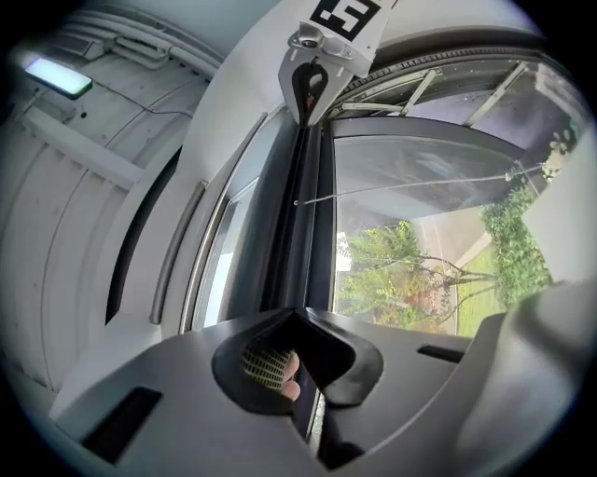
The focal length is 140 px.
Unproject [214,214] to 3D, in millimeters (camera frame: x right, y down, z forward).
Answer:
(-124, -37, 194)

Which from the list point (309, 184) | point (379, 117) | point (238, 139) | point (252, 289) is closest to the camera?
point (252, 289)

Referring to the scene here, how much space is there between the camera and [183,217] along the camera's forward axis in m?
0.587

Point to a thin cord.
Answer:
[420,183]

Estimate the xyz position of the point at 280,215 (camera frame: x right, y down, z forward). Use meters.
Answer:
(-0.018, -0.027, 0.157)

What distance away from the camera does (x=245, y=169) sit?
543 mm

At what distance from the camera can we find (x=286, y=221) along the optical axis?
0.158 meters

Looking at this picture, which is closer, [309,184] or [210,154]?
[309,184]

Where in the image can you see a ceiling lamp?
[58,77]

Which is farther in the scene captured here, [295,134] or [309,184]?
[295,134]

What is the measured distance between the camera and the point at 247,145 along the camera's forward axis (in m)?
0.256

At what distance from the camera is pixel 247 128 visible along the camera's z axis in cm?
39.9

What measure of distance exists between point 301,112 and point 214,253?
2.401 feet

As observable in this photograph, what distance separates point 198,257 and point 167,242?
0.597m

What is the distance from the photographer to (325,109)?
0.495 ft

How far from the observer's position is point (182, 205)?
1.973 ft

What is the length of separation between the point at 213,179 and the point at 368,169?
2.379ft

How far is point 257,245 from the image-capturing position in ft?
0.458

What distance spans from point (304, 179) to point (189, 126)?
57.9 cm
